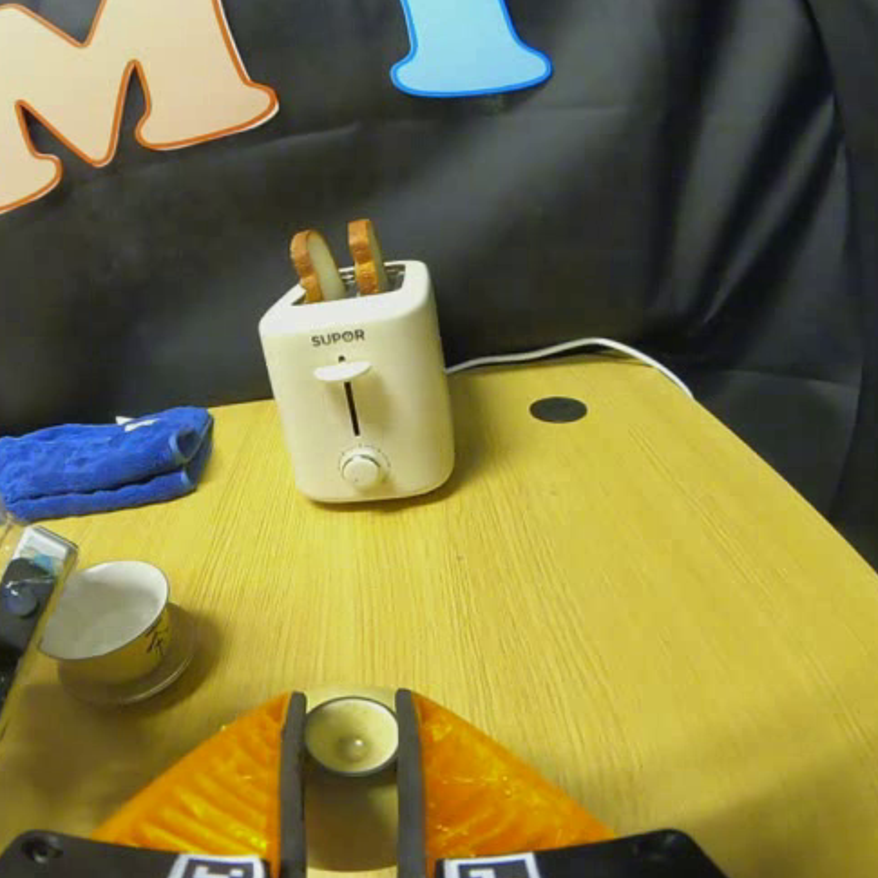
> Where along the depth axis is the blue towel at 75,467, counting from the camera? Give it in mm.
568 mm or so.
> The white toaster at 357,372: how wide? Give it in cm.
Best guess: 12.2 cm.
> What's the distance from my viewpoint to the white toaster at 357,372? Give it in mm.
Somewhere near 375 mm.
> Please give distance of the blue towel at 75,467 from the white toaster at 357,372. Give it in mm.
The distance is about 363 mm.
